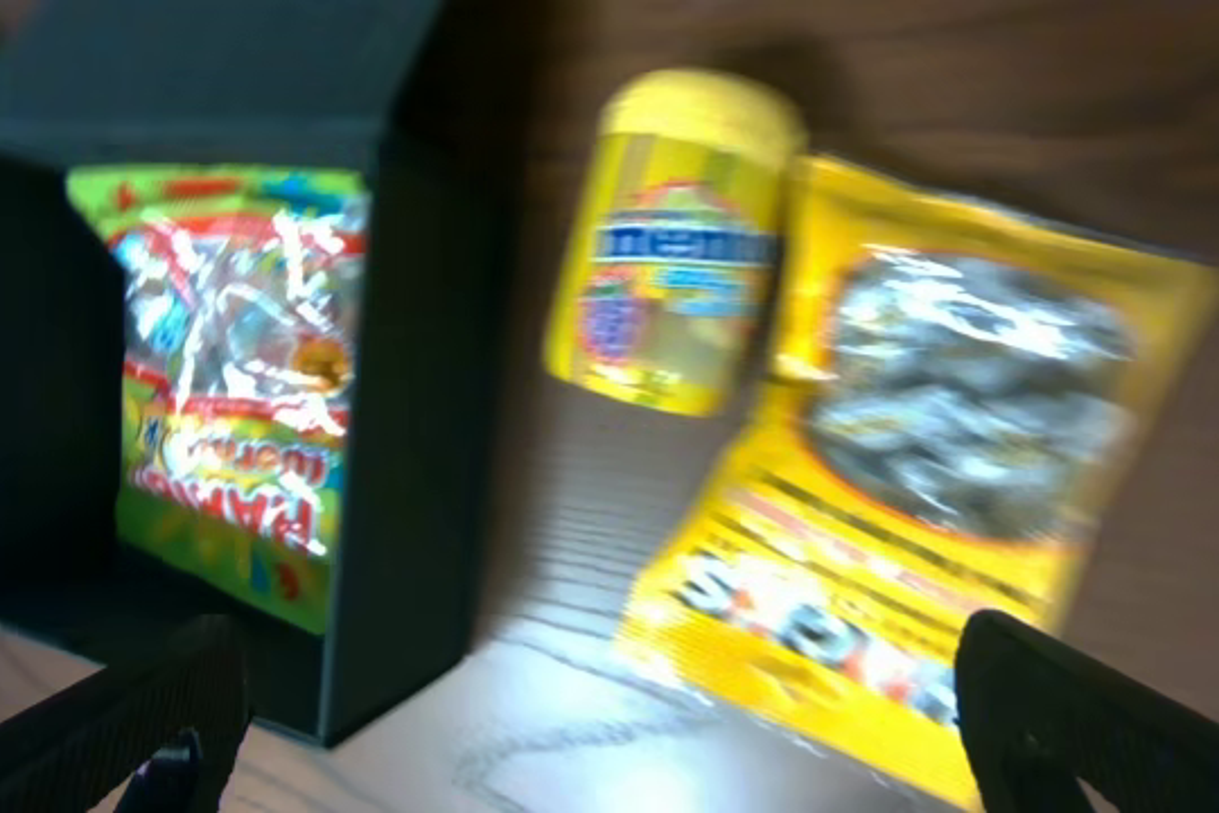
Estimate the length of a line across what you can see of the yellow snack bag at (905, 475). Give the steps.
Physical span: about 15.9 cm
Edge pixels: (795, 729), (1018, 215)
Apparent span = sqrt((1018 - 795)^2 + (729 - 215)^2) = 560 px
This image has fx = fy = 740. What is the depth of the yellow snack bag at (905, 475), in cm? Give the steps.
Depth = focal length * physical span / apparent span = 740 * 15.9 / 560 = 21.0 cm
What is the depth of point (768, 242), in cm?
21.2
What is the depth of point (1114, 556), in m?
0.210
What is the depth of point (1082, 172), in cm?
21.1
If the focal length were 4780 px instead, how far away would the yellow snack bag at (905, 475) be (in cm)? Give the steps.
Depth = focal length * physical span / apparent span = 4780 * 15.9 / 560 = 135.7 cm
